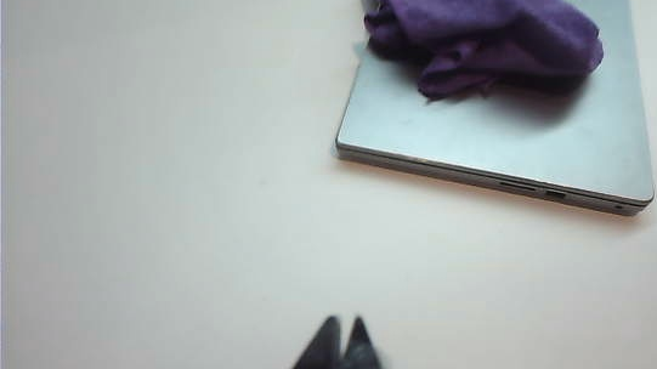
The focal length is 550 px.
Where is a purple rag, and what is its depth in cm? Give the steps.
Location: (487, 22)
Endpoints: (370, 35), (568, 4)
Size in the image = √((568 − 370)² + (35 − 4)²) = 200 px
Physical size ≈ 15.5 cm
Distance = focal length × physical size ÷ size in the image = 550 × 15.5 ÷ 200 = 42.6 cm
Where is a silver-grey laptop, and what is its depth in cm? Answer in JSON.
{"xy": [571, 146], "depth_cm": 40.4}
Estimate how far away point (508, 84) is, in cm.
44.0
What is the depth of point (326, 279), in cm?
34.8
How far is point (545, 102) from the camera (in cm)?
42.9
